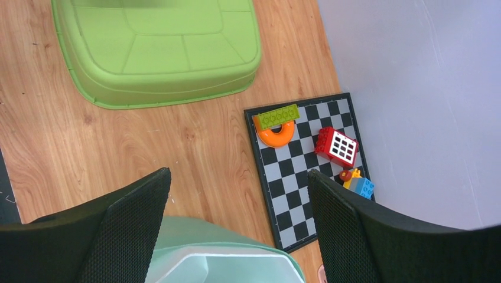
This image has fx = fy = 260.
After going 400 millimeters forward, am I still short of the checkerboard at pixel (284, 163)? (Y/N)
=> N.
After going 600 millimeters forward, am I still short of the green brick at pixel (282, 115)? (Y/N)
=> N.
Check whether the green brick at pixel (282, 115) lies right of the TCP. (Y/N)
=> Y.
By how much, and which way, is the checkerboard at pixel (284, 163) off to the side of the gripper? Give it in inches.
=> 3.3 inches to the right.
